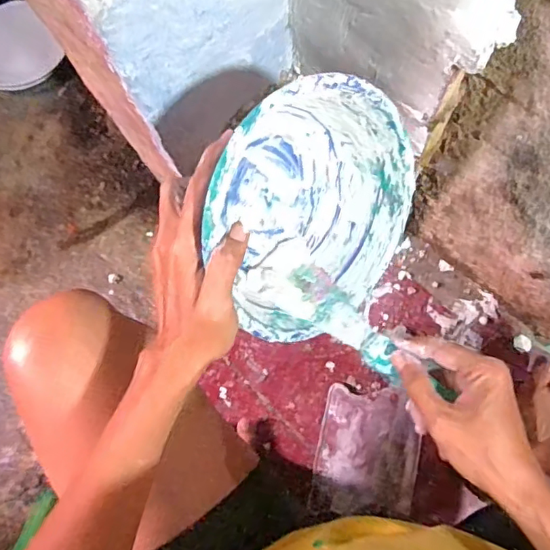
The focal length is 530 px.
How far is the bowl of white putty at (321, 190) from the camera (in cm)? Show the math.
Opposite edges: (309, 74), (309, 338)
Physical span ≈ 20.6 cm
Span in pixels = 338 − 74 = 264 px
Depth = focal length × physical span / span in pixels = 530 × 20.6 / 264 = 41.4 cm
